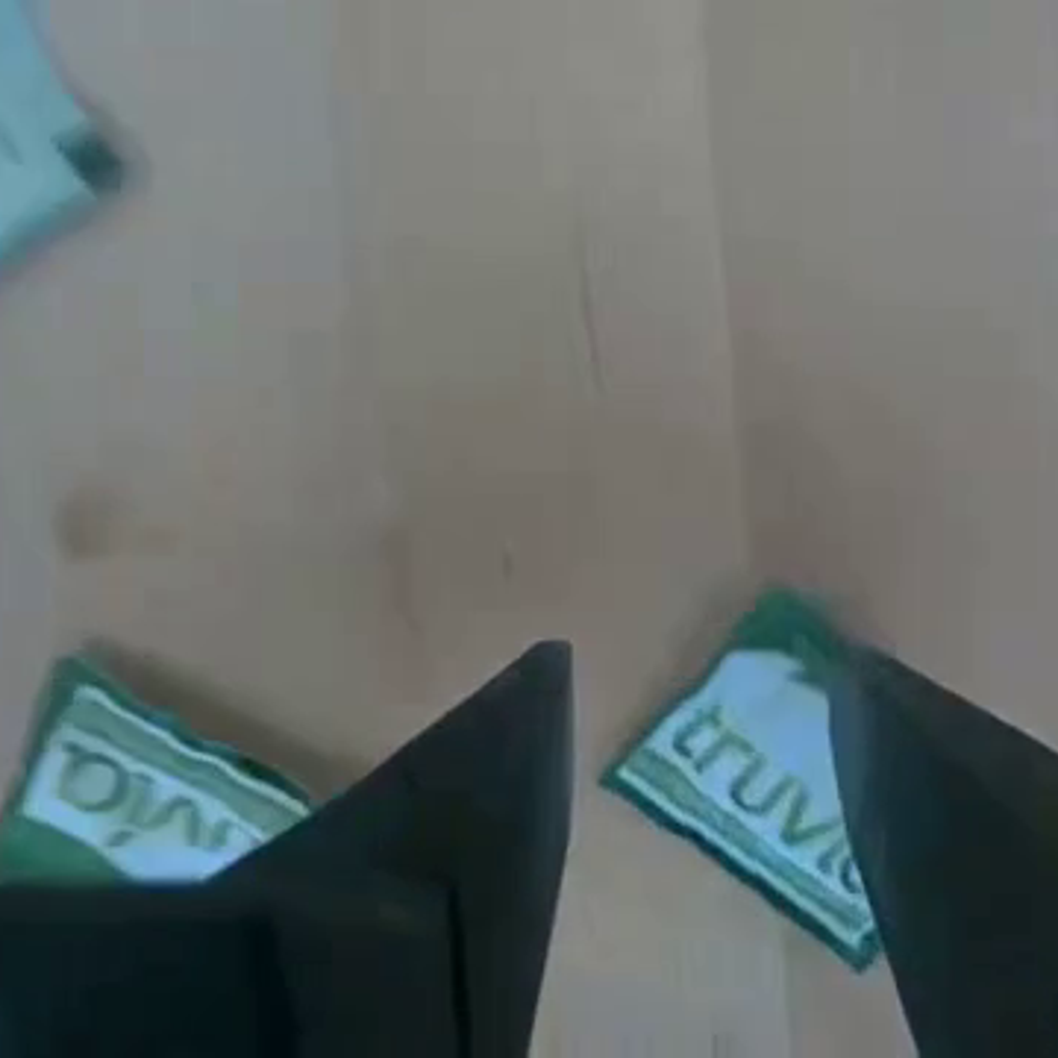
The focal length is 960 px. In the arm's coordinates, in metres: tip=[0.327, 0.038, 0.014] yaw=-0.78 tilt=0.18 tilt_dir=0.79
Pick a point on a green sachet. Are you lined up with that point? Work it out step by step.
Green sachet: at (727, 768)
Going straight down, the gripper lands at: (686, 624)
Offset right in the image ≈ 0.006 m
Offset up in the image ≈ -0.021 m
Image right, in the arm's axes = (cos(yaw), sin(yaw)) = (cos(-0.78), sin(-0.78)) = (0.711, -0.703)
Image up, in the arm's axes = (-sin(yaw), cos(yaw)) = (0.703, 0.711)
Move = offset right · image right + offset up · image up = 0.006 · (0.711, -0.703) + (-0.021) · (0.703, 0.711) = (-0.010, -0.019) m
Target = tip + move = (0.327, 0.038) + (-0.010, -0.019) = (0.317, 0.019) m
Length of the move = √((-0.010)² + (-0.019)²) = 0.021 m
Lined up (within 0.02 m)? 0.021 ≥ 0.02, so no
